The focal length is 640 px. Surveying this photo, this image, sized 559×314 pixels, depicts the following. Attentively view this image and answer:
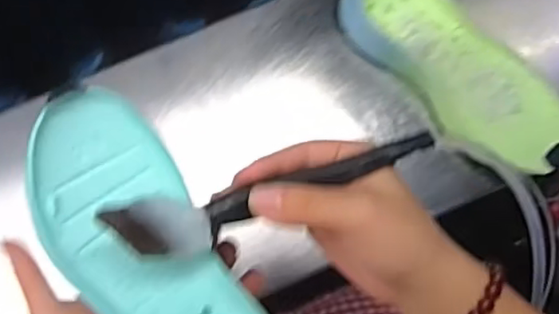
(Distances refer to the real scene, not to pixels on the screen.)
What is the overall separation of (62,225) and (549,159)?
0.389 meters

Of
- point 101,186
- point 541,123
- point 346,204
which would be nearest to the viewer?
point 346,204

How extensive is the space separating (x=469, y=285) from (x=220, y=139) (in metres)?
0.286

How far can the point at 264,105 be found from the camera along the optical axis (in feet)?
1.880

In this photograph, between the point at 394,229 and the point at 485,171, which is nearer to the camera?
the point at 394,229

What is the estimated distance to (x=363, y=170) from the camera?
0.325m

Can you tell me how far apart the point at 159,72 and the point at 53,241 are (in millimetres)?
261

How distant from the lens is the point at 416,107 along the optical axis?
0.577 metres

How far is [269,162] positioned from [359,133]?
0.851 feet

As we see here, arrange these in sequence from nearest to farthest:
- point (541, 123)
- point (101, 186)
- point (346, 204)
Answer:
point (346, 204), point (101, 186), point (541, 123)

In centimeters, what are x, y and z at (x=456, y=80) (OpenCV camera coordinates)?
(15.1, -6.5, 55.8)

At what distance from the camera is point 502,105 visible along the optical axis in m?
0.559

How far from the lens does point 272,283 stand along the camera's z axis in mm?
534

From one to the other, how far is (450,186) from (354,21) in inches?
6.46

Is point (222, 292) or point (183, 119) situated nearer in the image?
point (222, 292)

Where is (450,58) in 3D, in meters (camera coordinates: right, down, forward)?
(0.146, -0.084, 0.560)

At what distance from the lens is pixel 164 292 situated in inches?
13.45

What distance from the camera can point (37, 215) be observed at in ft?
1.073

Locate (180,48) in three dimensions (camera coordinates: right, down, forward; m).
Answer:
(-0.089, -0.098, 0.572)

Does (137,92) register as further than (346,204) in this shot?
Yes

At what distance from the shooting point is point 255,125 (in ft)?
1.869

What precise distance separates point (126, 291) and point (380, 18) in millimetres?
336

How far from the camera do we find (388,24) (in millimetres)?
557
